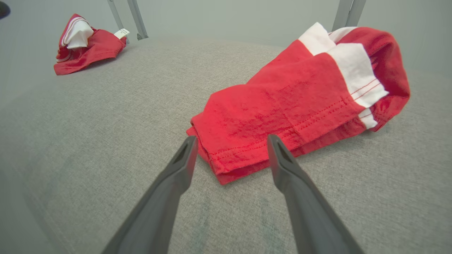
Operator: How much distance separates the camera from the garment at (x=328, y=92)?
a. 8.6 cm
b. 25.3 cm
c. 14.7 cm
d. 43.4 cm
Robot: c
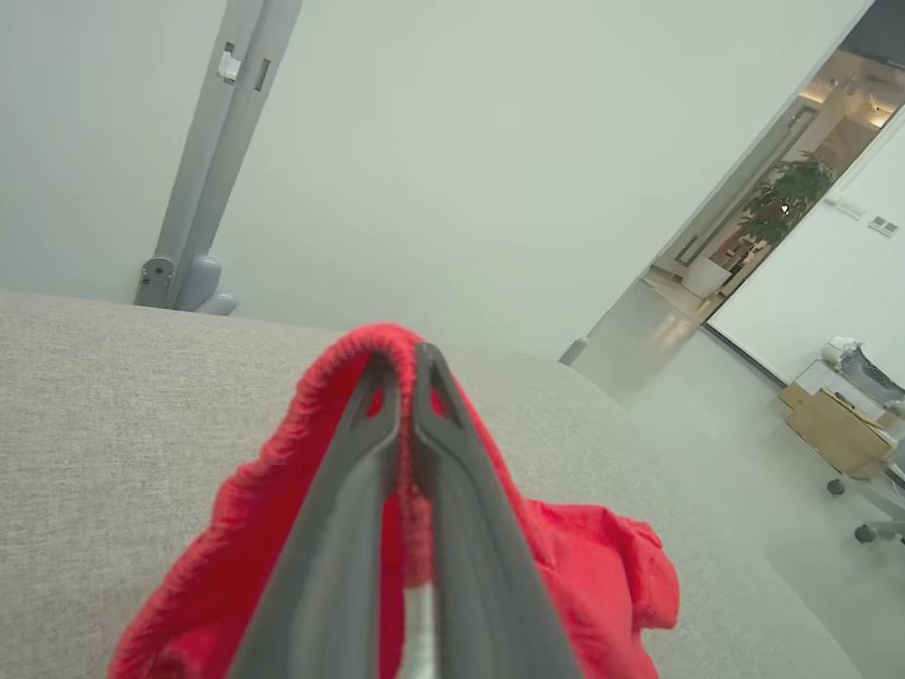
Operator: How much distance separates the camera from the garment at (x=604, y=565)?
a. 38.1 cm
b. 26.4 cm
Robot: b
